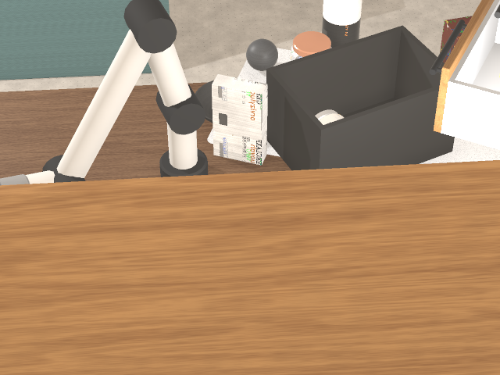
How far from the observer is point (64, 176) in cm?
202.2

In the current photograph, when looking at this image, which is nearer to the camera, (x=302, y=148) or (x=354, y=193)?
(x=354, y=193)

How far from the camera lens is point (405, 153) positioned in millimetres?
2122

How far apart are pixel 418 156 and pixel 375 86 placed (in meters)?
0.19

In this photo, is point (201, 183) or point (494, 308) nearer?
point (201, 183)

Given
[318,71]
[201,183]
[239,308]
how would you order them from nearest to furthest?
[201,183]
[239,308]
[318,71]

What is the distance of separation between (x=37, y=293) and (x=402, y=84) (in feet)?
3.17

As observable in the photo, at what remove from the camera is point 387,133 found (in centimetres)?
206.3

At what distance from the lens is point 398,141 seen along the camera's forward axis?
6.862 ft

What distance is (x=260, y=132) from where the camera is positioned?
6.901ft

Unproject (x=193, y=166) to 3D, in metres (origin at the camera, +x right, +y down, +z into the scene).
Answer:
(-0.105, -0.038, 2.104)

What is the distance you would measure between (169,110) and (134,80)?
9.7 cm

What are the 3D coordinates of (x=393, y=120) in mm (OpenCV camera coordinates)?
(258, -120, 2047)

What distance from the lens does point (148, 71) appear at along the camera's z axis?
3.81 m

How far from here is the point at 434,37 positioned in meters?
3.98

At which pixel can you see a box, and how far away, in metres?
(240,119), 2.098 metres

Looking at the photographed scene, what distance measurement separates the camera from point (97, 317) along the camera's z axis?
1632 mm

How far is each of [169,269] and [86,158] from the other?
492mm
